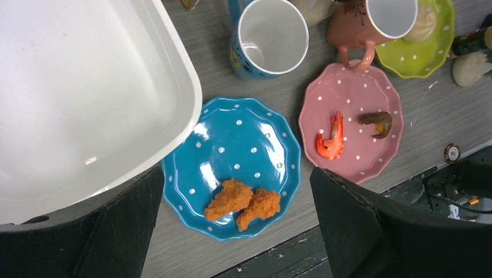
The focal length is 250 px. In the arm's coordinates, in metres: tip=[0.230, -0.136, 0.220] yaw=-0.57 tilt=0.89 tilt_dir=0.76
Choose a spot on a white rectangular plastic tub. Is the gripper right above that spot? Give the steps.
White rectangular plastic tub: pixel (101, 90)
Spot straight below the gripper: (200, 151)
Offset right in the picture ~ -0.120 m
Offset up in the picture ~ 0.078 m
Picture right, in the arm's axes = (cos(yaw), sin(yaw)) = (cos(-0.57), sin(-0.57)) = (0.842, -0.540)
Picture up, in the arm's axes = (-sin(yaw), cos(yaw)) = (0.540, 0.842)
Move = offset right * picture right + offset up * picture up = -0.120 * (0.842, -0.540) + 0.078 * (0.540, 0.842) = (-0.059, 0.130) m
New position = tip + move = (0.230, -0.136) + (-0.059, 0.130) = (0.171, -0.006) m
Distance to move = sqrt((-0.059)**2 + 0.130**2) = 0.143 m
Lined up (within 0.02 m)? 0.143 >= 0.02, so no
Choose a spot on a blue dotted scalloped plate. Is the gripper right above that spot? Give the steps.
Blue dotted scalloped plate: pixel (241, 146)
Spot straight below the gripper: (200, 151)
Offset right in the picture ~ 0.059 m
Offset up in the picture ~ 0.007 m
Picture right, in the arm's axes = (cos(yaw), sin(yaw)) = (cos(-0.57), sin(-0.57)) = (0.842, -0.540)
Picture up, in the arm's axes = (-sin(yaw), cos(yaw)) = (0.540, 0.842)
Move = offset right * picture right + offset up * picture up = 0.059 * (0.842, -0.540) + 0.007 * (0.540, 0.842) = (0.053, -0.026) m
New position = tip + move = (0.230, -0.136) + (0.053, -0.026) = (0.283, -0.162) m
Distance to move = sqrt(0.053**2 + (-0.026)**2) = 0.059 m
Lined up (within 0.02 m)? 0.059 >= 0.02, so no
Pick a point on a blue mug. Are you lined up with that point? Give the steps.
Blue mug: pixel (268, 43)
Spot straight below the gripper: (200, 151)
Offset right in the picture ~ 0.086 m
Offset up in the picture ~ 0.144 m
Picture right, in the arm's axes = (cos(yaw), sin(yaw)) = (cos(-0.57), sin(-0.57)) = (0.842, -0.540)
Picture up, in the arm's axes = (-sin(yaw), cos(yaw)) = (0.540, 0.842)
Move = offset right * picture right + offset up * picture up = 0.086 * (0.842, -0.540) + 0.144 * (0.540, 0.842) = (0.150, 0.075) m
New position = tip + move = (0.230, -0.136) + (0.150, 0.075) = (0.380, -0.061) m
Distance to move = sqrt(0.150**2 + 0.075**2) = 0.168 m
Lined up (within 0.02 m)? 0.168 >= 0.02, so no
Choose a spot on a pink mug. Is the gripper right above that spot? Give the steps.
Pink mug: pixel (369, 22)
Spot straight below the gripper: (200, 151)
Offset right in the picture ~ 0.192 m
Offset up in the picture ~ 0.159 m
Picture right, in the arm's axes = (cos(yaw), sin(yaw)) = (cos(-0.57), sin(-0.57)) = (0.842, -0.540)
Picture up, in the arm's axes = (-sin(yaw), cos(yaw)) = (0.540, 0.842)
Move = offset right * picture right + offset up * picture up = 0.192 * (0.842, -0.540) + 0.159 * (0.540, 0.842) = (0.248, 0.030) m
New position = tip + move = (0.230, -0.136) + (0.248, 0.030) = (0.478, -0.106) m
Distance to move = sqrt(0.248**2 + 0.030**2) = 0.250 m
Lined up (within 0.02 m)? 0.250 >= 0.02, so no
